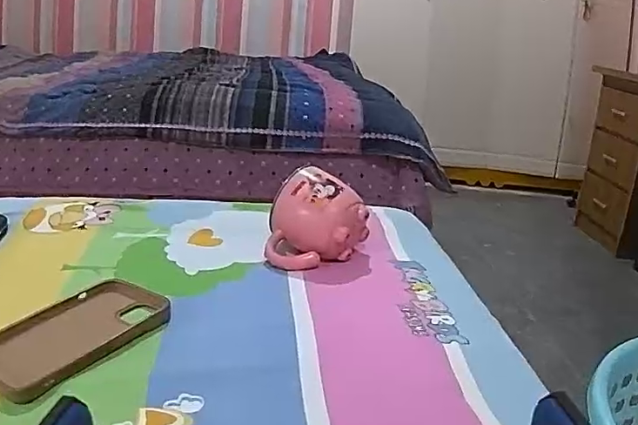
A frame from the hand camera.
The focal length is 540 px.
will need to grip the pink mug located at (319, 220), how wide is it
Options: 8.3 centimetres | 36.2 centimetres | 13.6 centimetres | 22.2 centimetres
8.3 centimetres
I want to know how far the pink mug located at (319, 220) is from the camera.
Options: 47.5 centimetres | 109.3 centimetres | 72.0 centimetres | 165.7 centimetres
47.5 centimetres
